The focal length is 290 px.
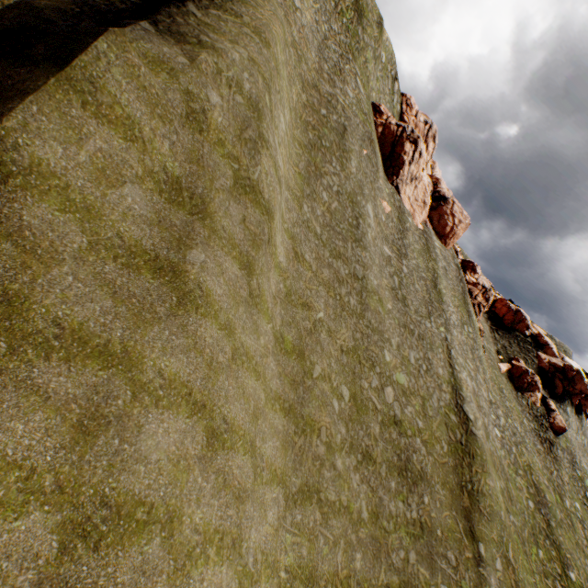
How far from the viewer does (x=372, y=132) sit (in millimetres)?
37188

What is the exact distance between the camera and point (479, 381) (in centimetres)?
3853

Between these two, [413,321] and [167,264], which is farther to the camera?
[413,321]

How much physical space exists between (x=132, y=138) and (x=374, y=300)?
72.0ft

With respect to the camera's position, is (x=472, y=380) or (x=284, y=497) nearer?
(x=284, y=497)

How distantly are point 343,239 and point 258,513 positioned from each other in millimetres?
20165

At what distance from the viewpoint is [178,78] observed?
11922mm

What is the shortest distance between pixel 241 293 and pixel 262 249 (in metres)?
2.93

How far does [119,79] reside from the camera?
1011 centimetres

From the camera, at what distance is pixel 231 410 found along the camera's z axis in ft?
37.0

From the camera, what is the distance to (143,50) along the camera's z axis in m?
11.5

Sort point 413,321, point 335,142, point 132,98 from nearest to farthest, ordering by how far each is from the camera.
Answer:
point 132,98 < point 335,142 < point 413,321

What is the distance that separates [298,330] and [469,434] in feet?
77.1

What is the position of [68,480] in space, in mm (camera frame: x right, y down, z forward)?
(-5247, 4328, 6840)

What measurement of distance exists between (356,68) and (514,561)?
187 ft

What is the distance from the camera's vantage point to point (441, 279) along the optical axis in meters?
40.8

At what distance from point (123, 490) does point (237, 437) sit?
4.31 meters

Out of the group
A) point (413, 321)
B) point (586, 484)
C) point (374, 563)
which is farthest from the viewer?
point (586, 484)

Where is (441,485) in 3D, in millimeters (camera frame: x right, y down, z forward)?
(12139, 15770, 24203)

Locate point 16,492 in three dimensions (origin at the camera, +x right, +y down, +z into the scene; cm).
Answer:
(-579, 414, 612)

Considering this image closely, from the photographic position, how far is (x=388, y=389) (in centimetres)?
2441

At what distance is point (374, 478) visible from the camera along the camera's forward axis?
65.5 feet

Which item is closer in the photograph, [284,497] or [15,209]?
[15,209]
